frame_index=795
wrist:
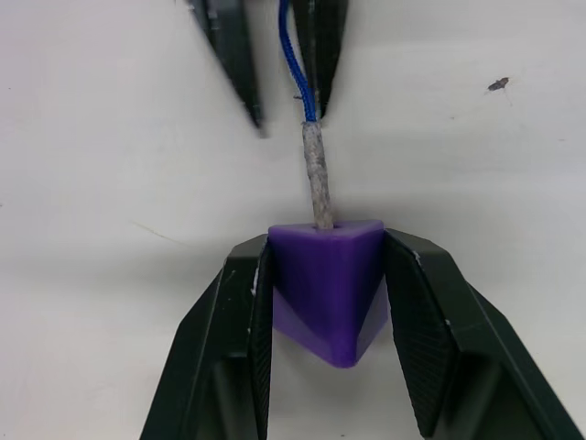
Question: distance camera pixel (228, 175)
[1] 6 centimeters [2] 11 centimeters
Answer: [2]

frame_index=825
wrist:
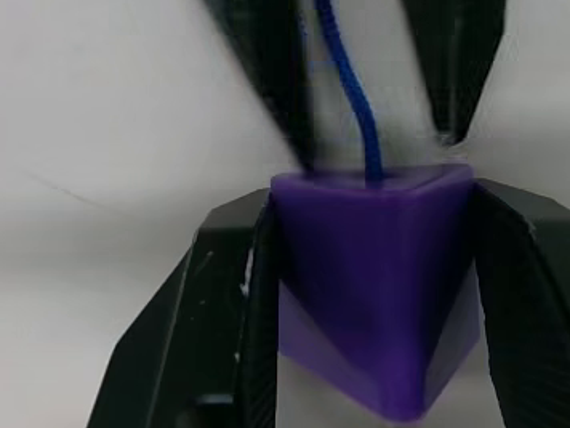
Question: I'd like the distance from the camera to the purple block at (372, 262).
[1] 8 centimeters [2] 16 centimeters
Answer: [1]

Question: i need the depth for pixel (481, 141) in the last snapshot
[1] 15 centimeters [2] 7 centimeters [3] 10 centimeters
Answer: [3]

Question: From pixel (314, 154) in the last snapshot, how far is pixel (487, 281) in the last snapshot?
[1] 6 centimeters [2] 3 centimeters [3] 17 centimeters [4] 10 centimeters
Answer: [2]

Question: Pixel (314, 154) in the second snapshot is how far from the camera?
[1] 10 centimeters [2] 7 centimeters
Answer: [1]

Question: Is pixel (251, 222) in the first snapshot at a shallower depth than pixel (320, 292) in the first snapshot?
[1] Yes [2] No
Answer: [2]

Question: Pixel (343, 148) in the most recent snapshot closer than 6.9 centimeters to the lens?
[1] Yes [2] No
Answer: [2]

